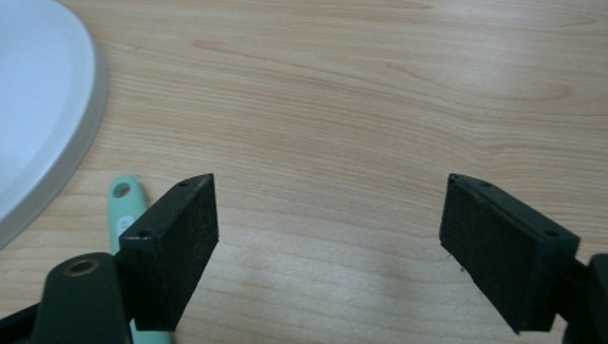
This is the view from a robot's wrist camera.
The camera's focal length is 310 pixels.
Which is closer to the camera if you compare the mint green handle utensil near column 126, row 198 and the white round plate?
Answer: The mint green handle utensil sits closer.
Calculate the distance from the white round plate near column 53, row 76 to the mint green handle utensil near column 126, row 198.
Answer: Just about 9.0 cm.
